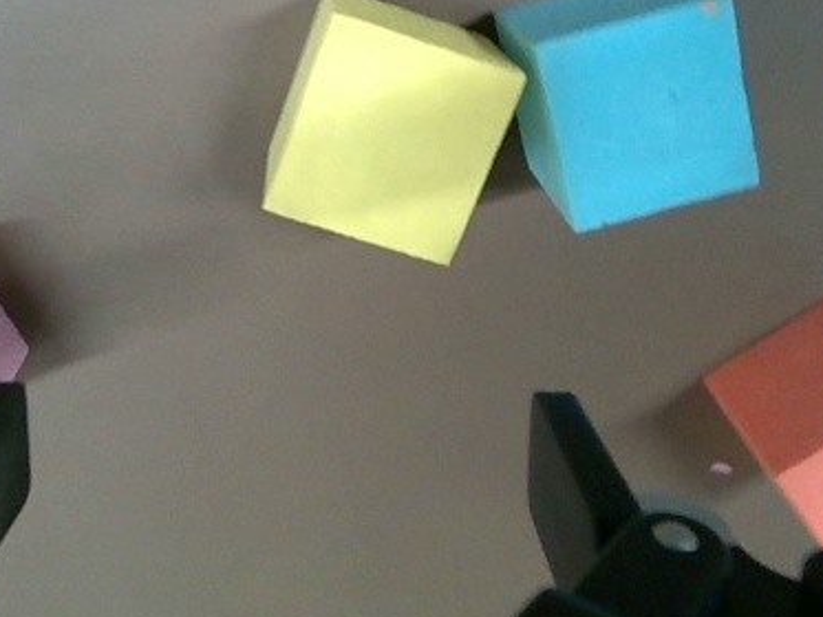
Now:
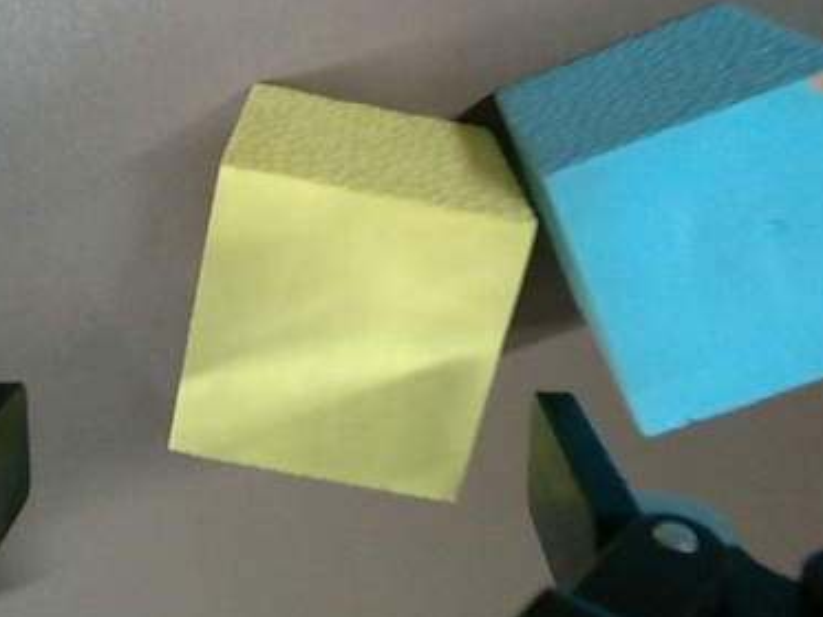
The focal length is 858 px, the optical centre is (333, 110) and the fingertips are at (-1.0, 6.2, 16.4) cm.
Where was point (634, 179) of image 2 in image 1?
[588, 55]
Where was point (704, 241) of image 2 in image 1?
[627, 101]
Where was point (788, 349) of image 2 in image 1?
[671, 178]
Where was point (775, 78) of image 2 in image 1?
[681, 1]
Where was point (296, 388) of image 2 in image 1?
[356, 172]
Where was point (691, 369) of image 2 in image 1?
[609, 185]
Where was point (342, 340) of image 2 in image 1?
[392, 140]
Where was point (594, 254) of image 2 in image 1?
[558, 102]
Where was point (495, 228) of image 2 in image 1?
[500, 75]
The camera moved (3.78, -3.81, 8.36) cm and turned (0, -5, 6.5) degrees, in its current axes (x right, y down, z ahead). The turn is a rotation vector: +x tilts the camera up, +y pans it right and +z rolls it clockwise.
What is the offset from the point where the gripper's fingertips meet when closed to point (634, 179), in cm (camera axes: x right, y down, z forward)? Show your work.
Same point in image 1: (588, 55)
Lens distortion: small
Corrected for the turn = (588, 55) rotated by (0, 5, -6.5) degrees = (663, 20)
Shift in y = 20 - 179 = -159 px
Pixels from centre = 20 - 110 = -90 px
Depth = (focal length * move down - pixels from centre * move ahead) / shift = (858 * (-3.81) - (-90) * 8.36) / (-159) = (-3268.98 - (-752.4)) / (-159) = -2516.58 / (-159) = 15.8 cm
Right of the camera = (x - centre x) * depth / focal length = (634 - 333) * 15.8 / 858 = 5.5 cm
Down from the camera = (y - centre y) * depth / focal length = (179 - 110) * 15.8 / 858 = 1.3 cm
Offset = (right, down, depth) - fingertips = (5.5, 1.3, 15.8) - (-1.0, 6.2, 16.4) = (6.5, -4.9, -0.6) cm
Between the fingers? no
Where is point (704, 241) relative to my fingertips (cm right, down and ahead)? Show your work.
Same point in image 1: (627, 101)
Lens distortion: small
Corrected for the turn = (627, 101) rotated by (0, 5, -6.5) degrees = (710, 62)
Shift in y = 62 - 241 = -179 px
Pixels from centre = 62 - 110 = -48 px
Depth = (focal length * move down - pixels from centre * move ahead) / shift = (858 * (-3.81) - (-48) * 8.36) / (-179) = (-3268.98 - (-401.28)) / (-179) = -2867.7 / (-179) = 16.0 cm
Right of the camera = (x - centre x) * depth / focal length = (704 - 333) * 16.0 / 858 = 6.9 cm
Down from the camera = (y - centre y) * depth / focal length = (241 - 110) * 16.0 / 858 = 2.4 cm
Offset = (right, down, depth) - fingertips = (6.9, 2.4, 16.0) - (-1.0, 6.2, 16.4) = (7.9, -3.8, -0.4) cm
Between the fingers? no
